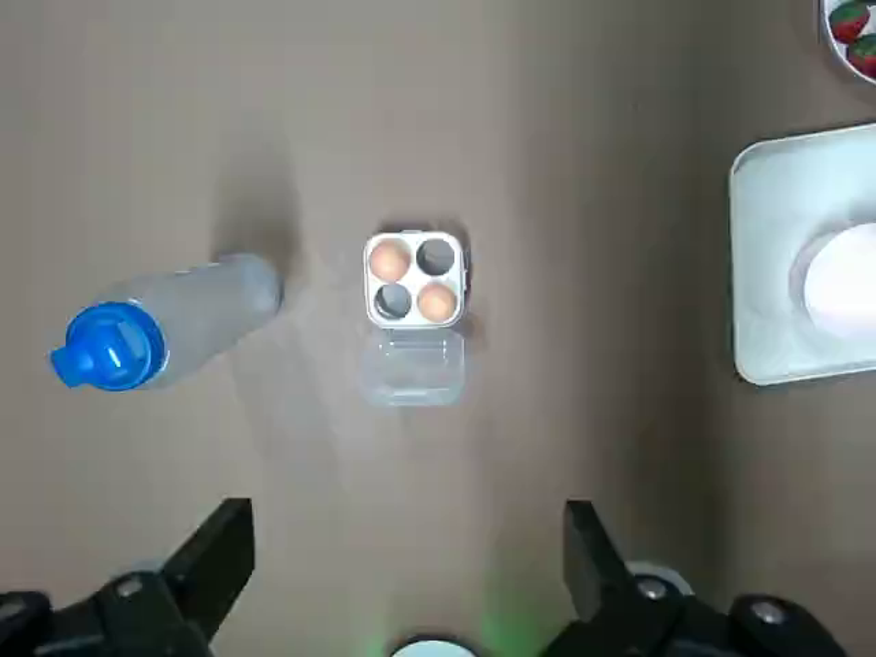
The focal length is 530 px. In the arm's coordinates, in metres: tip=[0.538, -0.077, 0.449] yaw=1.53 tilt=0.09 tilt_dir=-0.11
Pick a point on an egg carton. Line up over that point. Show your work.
Egg carton: pixel (415, 281)
Where the gripper would land: (441, 301)
Offset right in the image ≈ -0.027 m
Offset up in the image ≈ 0.020 m
Image right, in the arm's axes = (cos(yaw), sin(yaw)) = (cos(1.53), sin(1.53)) = (0.041, 0.999)
Image up, in the arm's axes = (-sin(yaw), cos(yaw)) = (-0.999, 0.041)
Move = offset right × image right + offset up × image up = -0.027 × (0.041, 0.999) + 0.020 × (-0.999, 0.041) = (-0.021, -0.026) m
Goal = tip + move = (0.538, -0.077) + (-0.021, -0.026) = (0.517, -0.103) m
Length of the move = √((-0.021)² + (-0.026)²) = 0.033 m
Lined up before the move (within 0.02 m)? 0.033 ≥ 0.02, so no
